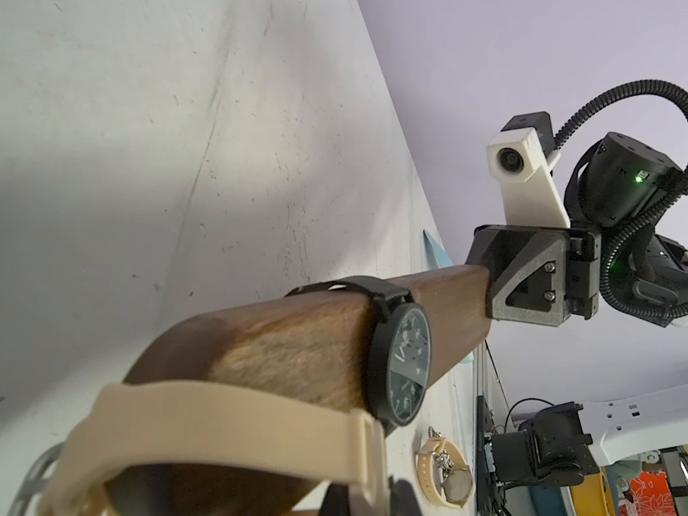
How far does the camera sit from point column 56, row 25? It's 16.8 centimeters away.
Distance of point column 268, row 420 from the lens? Close to 7.8 centimeters.
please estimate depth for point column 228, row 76 Maybe 26.3 centimeters.
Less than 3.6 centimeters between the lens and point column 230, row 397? no
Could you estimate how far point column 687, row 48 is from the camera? Point column 687, row 48 sits about 58.8 centimeters away.
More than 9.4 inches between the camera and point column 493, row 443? yes
